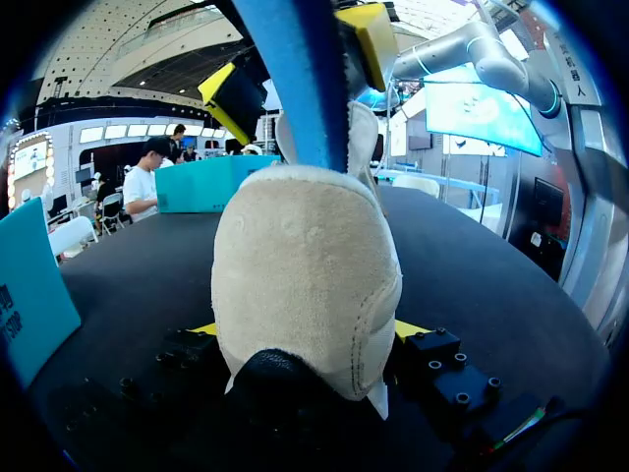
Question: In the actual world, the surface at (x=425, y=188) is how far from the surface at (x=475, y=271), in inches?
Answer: 62.1

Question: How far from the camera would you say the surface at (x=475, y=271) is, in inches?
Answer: 8.7

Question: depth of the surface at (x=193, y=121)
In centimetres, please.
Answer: 585.4

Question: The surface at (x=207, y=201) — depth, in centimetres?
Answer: 47.3

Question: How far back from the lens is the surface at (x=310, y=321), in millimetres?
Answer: 54

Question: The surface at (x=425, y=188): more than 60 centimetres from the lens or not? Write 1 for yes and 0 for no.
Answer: 1

